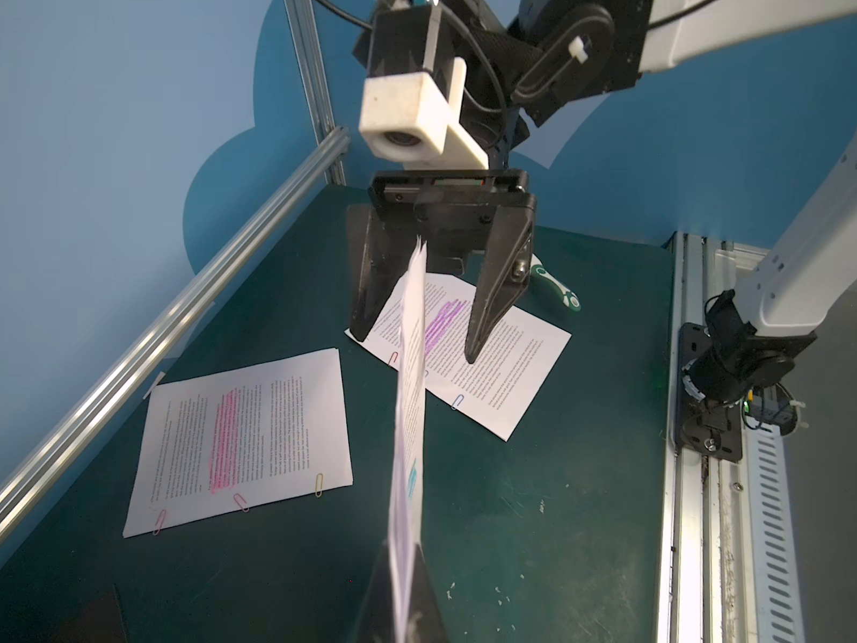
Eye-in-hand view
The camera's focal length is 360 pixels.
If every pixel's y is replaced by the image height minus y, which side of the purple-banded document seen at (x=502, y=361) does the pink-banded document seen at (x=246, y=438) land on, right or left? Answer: Left.
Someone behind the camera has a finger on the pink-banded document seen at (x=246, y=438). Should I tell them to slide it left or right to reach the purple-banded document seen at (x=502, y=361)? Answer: Right.
